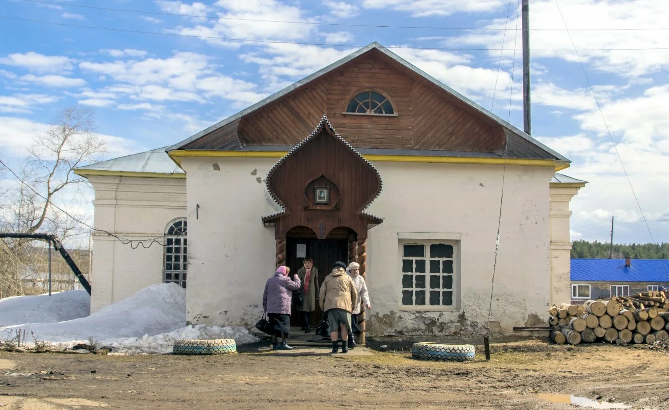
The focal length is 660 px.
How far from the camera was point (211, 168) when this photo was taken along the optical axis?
45.2 feet

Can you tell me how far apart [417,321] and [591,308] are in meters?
3.60

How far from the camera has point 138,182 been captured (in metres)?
18.9

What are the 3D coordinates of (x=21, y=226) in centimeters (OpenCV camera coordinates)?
(-1467, 99, 3078)

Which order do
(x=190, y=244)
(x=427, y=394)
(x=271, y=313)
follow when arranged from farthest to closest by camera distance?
(x=190, y=244)
(x=271, y=313)
(x=427, y=394)

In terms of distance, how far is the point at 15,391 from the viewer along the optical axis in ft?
23.4

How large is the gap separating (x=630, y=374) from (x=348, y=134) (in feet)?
24.1

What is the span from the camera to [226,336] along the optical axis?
12953mm

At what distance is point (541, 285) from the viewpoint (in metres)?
14.2

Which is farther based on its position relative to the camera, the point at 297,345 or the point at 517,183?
the point at 517,183

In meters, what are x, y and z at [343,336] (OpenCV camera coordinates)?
(0.15, 2.25, 11.27)

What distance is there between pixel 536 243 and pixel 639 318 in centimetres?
253

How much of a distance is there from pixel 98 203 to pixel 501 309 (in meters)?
11.5

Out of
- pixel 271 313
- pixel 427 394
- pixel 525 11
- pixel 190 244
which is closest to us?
pixel 427 394

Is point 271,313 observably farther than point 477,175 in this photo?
No

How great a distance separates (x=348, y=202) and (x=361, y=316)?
84.1 inches

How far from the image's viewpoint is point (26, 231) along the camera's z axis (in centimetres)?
3031

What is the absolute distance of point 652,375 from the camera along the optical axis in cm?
963

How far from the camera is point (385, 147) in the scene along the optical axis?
1438 centimetres

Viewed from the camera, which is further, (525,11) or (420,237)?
(525,11)

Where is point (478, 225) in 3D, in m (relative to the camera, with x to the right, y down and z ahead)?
(3.09, 0.44, 14.16)

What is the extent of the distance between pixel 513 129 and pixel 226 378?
28.8ft

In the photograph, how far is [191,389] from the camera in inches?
301
